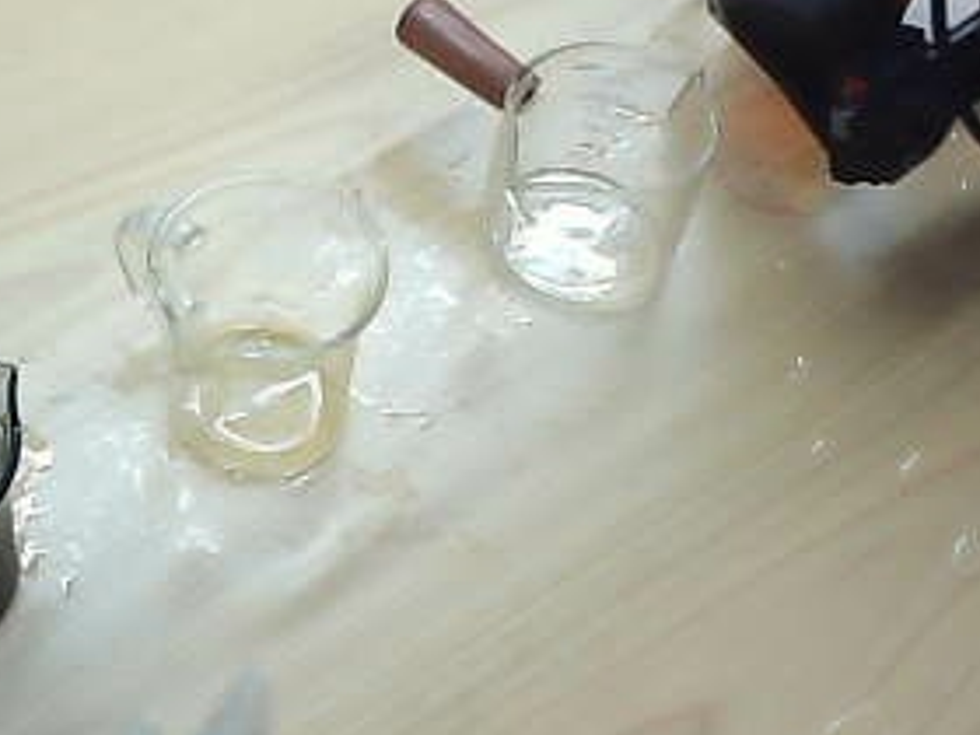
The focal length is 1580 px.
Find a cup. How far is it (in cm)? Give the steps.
Position in the image: (260, 274)
Edges: (170, 356), (384, 290)
Apparent size = √((384 - 170)² + (356 - 290)²) = 224 px
Actual size ≈ 6.5 cm
Distance from the camera = focal length × actual size / apparent size = 1580 × 6.5 / 224 = 45.8 cm
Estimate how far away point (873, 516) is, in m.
0.428
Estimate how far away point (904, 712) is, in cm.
39.2
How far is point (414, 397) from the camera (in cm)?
44.2
